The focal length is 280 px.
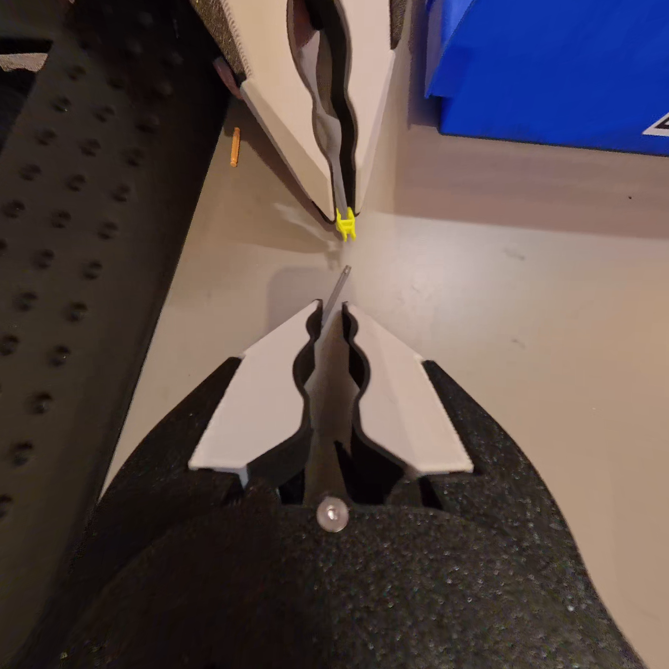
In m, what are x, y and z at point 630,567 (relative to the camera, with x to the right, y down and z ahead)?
(0.146, 0.115, 0.139)

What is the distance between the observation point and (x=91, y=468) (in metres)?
0.13

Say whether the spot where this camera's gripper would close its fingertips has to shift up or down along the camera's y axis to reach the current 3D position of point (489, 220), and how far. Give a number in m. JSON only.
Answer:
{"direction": "up", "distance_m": 0.055}

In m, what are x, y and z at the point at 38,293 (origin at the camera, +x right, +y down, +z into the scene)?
(-0.142, -0.020, 0.135)

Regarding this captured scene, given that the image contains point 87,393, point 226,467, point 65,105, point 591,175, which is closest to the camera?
point 226,467

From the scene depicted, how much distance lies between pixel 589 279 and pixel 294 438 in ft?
0.65

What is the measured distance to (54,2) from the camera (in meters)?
0.33

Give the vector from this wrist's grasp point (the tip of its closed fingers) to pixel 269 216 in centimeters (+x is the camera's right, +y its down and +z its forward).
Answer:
(-3.9, -5.5, 1.5)

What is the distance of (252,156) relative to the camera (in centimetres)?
17.5

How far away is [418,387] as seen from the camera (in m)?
0.08

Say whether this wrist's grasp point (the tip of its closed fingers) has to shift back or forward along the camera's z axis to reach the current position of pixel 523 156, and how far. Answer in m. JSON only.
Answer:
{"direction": "forward", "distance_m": 0.027}

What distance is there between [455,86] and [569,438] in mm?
195

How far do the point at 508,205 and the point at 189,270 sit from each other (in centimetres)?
19.6

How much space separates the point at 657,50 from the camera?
0.12 metres

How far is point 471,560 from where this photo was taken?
4.6 centimetres

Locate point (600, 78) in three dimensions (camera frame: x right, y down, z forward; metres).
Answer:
(0.130, -0.125, 0.137)

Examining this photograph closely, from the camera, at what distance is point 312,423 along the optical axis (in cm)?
14.8

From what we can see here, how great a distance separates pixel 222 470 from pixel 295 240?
0.13m

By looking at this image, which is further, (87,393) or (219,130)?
(219,130)

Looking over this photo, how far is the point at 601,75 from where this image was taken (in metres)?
0.14

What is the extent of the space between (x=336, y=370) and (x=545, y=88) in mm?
182

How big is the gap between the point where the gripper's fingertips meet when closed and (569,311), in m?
0.14

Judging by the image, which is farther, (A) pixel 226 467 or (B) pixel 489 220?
(B) pixel 489 220

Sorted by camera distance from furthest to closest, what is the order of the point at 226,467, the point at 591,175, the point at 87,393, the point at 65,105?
the point at 591,175 → the point at 65,105 → the point at 87,393 → the point at 226,467

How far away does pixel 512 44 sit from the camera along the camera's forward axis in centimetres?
12.5

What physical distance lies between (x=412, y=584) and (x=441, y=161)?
0.682 feet
